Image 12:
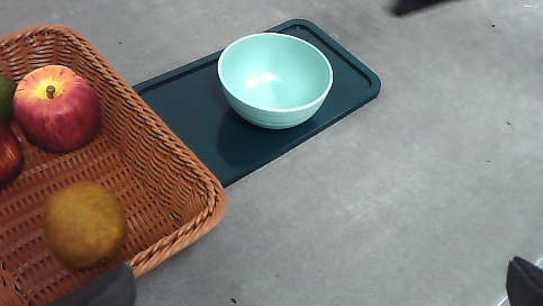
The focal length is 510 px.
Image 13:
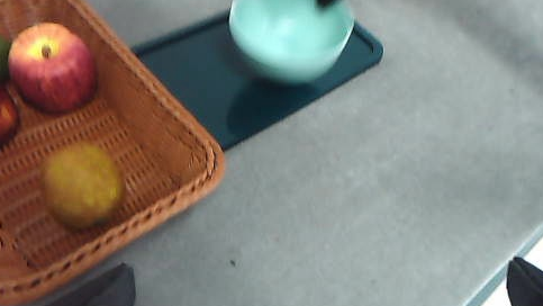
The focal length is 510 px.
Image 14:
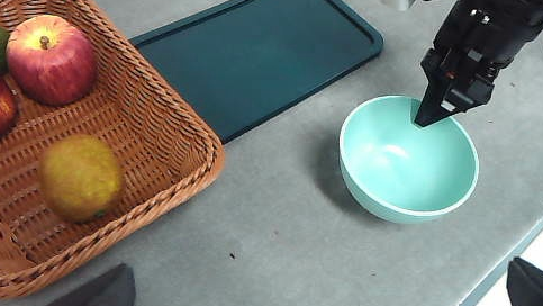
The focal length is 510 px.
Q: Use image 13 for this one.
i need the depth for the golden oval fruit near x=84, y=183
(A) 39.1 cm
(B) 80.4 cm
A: A
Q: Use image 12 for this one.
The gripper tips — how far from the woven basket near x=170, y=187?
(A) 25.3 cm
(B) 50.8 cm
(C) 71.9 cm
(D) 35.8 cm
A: D
